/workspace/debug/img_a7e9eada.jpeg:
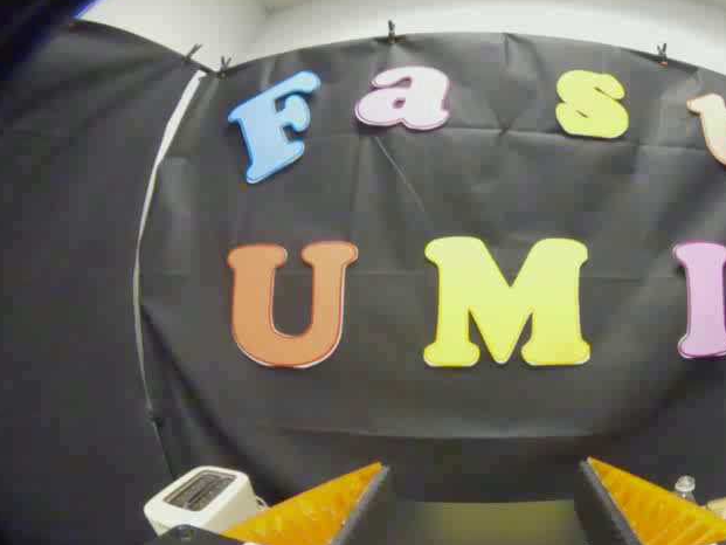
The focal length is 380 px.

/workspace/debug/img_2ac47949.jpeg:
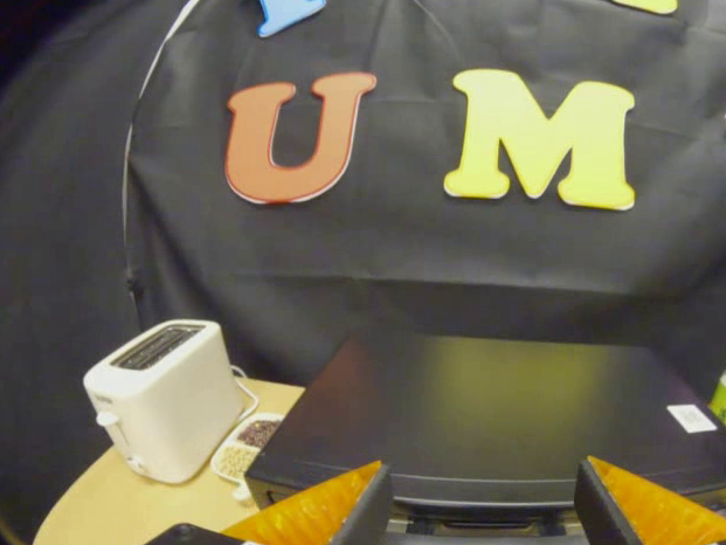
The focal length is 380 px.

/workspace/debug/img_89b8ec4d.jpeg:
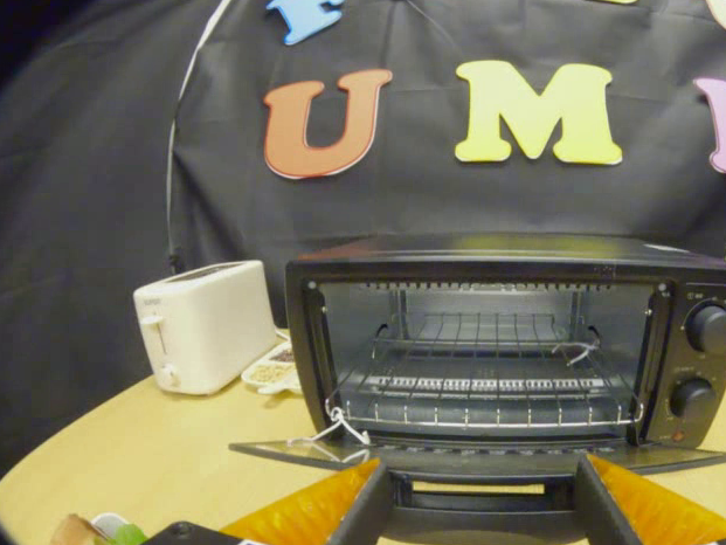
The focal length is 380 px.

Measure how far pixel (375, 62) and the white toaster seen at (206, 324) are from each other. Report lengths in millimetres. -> 814
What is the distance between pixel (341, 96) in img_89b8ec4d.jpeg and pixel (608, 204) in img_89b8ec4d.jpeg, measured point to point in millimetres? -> 723
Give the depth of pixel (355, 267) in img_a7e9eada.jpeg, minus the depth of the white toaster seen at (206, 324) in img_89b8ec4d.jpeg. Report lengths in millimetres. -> 374
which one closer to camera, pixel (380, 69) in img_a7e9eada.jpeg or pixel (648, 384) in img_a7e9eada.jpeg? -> pixel (648, 384) in img_a7e9eada.jpeg
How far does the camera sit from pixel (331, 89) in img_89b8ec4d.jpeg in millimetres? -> 893
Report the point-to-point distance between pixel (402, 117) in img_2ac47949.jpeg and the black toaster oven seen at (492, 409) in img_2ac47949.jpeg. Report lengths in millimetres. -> 656
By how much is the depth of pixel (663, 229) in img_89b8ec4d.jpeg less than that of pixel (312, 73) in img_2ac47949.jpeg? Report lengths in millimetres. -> 115
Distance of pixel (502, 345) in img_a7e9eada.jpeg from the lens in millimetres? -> 762
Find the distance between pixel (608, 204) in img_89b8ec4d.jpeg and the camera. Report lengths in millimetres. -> 685
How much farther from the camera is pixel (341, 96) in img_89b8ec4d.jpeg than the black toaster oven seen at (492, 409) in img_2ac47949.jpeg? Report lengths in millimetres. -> 607
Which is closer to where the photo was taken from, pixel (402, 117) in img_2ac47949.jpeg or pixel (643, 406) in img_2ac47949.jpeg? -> pixel (643, 406) in img_2ac47949.jpeg
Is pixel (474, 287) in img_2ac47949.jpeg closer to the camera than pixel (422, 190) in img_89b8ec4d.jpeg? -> Yep.
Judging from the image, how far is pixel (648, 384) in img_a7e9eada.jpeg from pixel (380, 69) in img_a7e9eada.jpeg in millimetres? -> 1258
